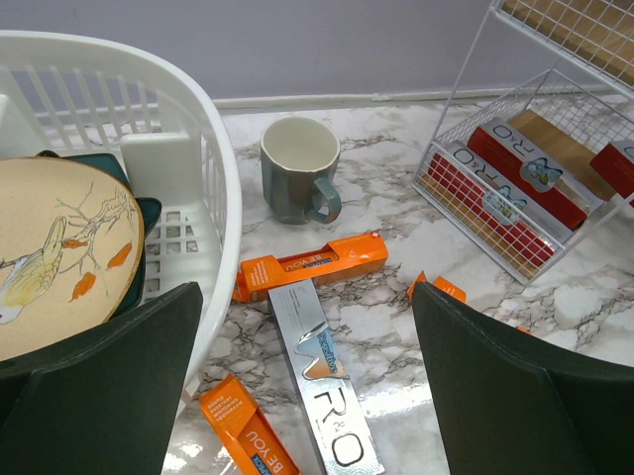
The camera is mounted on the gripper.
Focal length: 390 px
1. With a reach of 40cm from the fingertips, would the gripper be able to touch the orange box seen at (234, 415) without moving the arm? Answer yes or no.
yes
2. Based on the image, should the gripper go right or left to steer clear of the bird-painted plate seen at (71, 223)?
right
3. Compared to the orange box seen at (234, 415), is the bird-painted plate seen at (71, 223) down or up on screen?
up
